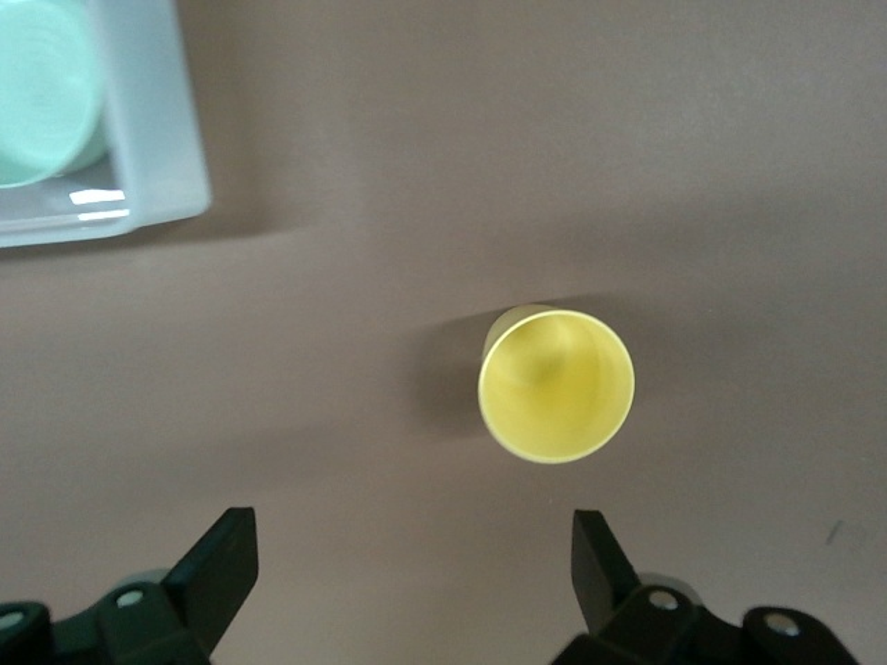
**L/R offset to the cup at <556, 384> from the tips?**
Right: 78 millimetres.

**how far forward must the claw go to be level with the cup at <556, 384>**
173 millimetres.

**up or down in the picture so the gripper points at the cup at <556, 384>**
Up.

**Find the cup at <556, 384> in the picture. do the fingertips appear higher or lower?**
Lower.

